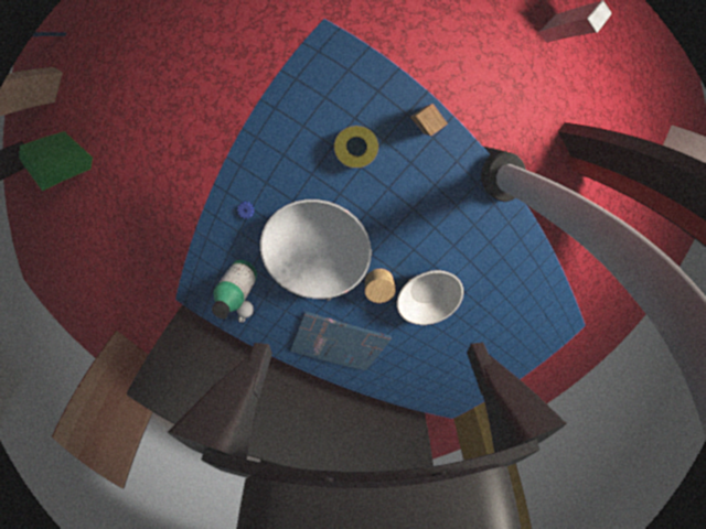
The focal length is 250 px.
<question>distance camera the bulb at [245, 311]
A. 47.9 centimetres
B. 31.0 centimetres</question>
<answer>A</answer>
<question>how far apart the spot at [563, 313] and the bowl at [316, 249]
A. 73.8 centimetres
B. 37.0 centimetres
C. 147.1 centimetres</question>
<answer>A</answer>
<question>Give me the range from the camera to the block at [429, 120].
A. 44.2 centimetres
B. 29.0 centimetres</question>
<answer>B</answer>
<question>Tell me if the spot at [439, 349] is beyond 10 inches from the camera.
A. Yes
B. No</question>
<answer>A</answer>
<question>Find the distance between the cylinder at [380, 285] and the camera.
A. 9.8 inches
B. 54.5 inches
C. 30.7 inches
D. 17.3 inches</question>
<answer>D</answer>
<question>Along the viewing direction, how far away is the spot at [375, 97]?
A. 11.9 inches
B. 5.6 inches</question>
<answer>A</answer>
